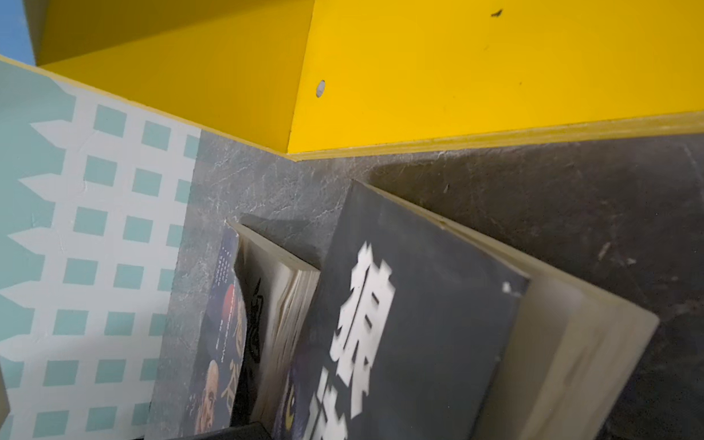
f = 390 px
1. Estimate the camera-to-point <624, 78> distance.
It's roughly 9.7 cm from the lens.
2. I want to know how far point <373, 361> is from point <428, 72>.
Just about 11.2 cm.
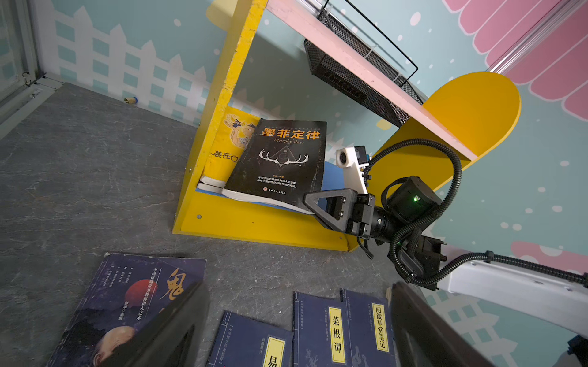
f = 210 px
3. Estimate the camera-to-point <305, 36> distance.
It's roughly 21.2 cm from the lens.
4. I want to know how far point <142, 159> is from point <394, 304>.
Just about 55.0 cm.
